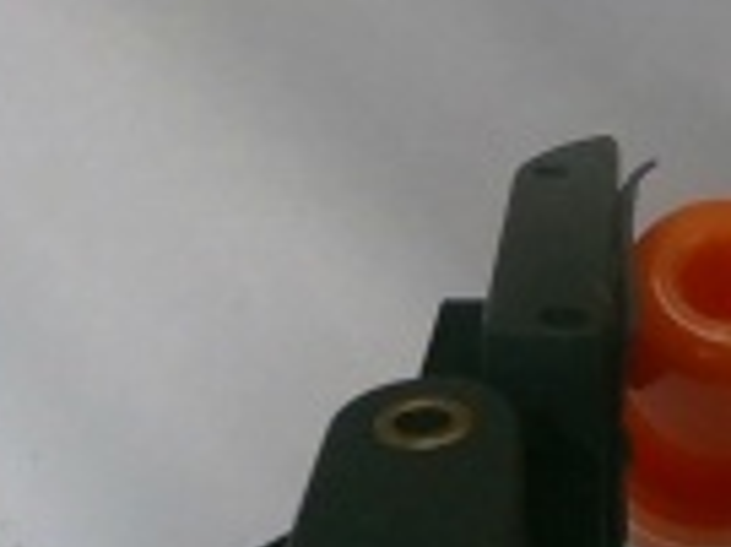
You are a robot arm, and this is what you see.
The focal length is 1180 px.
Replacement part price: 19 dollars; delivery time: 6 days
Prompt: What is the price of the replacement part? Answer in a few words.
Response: 19 dollars

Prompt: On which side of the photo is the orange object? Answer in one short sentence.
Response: The orange object is on the right side.

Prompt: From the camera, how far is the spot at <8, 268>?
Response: 6.5 inches

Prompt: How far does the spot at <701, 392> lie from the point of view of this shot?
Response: 3.5 inches

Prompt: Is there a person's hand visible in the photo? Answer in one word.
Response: No

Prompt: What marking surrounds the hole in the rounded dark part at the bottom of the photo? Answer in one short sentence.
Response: A brass-coloured ring surrounds the hole.

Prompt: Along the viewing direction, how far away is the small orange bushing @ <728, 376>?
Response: 3.4 inches

